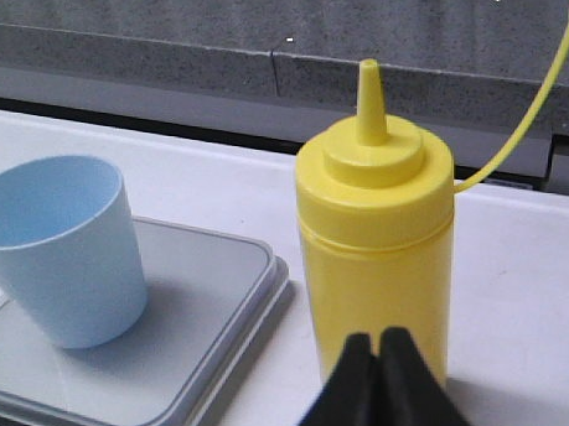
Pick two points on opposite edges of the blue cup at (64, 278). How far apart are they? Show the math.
Actual span: about 10.0 cm
Endpoints: (41, 160), (79, 347)
Span in pixels = sqrt((79 - 41)^2 + (347 - 160)^2) = 191 px
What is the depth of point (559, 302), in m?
0.39
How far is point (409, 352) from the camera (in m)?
0.10
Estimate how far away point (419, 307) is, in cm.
23.7
